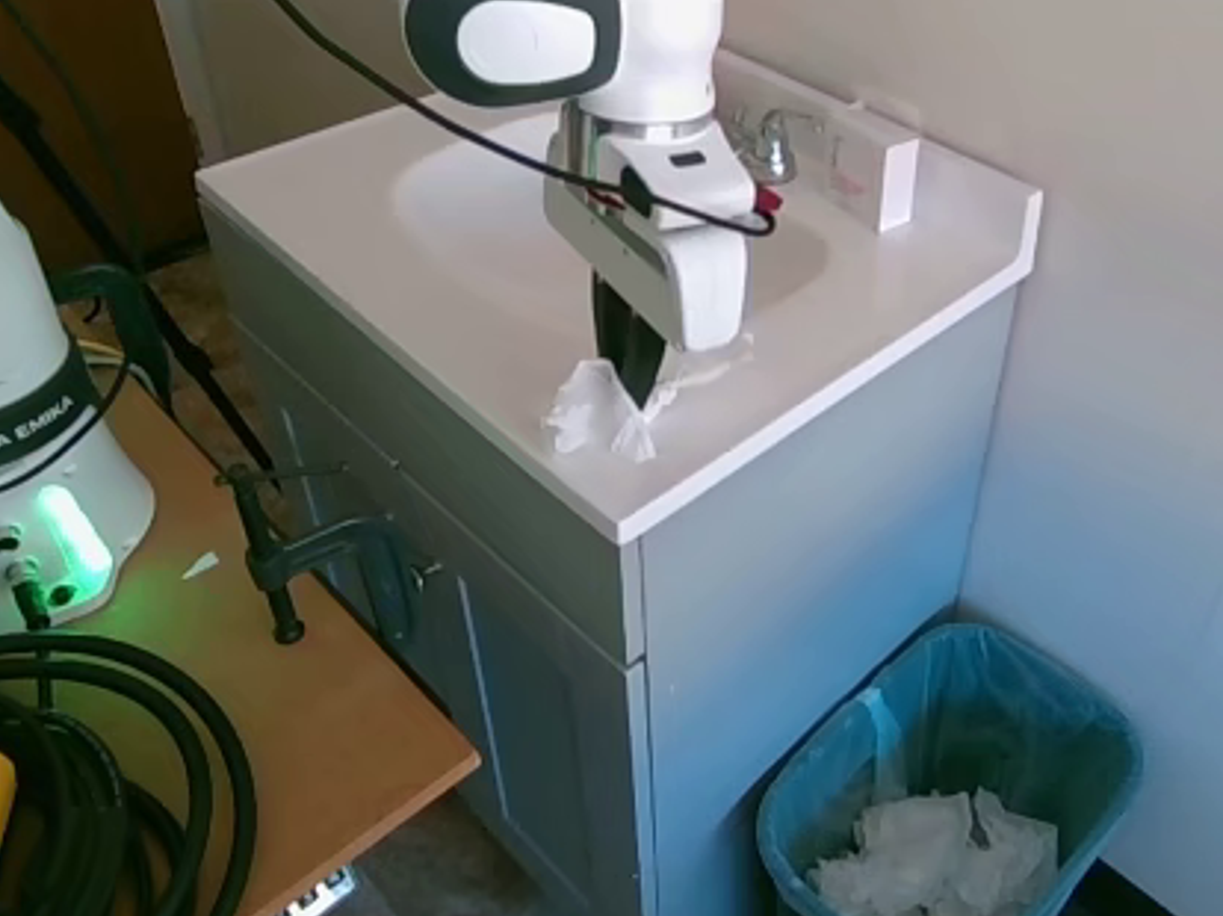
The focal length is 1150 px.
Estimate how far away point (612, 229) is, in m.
0.714
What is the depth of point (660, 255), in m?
0.674
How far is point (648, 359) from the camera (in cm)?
74.9
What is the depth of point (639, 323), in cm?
72.5
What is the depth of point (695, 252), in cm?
64.3
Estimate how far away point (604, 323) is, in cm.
77.0
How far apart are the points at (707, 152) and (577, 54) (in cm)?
10.0
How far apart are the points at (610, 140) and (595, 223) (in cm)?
9.4
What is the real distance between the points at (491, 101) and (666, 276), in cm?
13.9
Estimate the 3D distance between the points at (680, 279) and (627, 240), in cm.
7.2
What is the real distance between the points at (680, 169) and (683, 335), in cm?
9.5
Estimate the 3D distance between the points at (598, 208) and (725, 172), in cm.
11.4
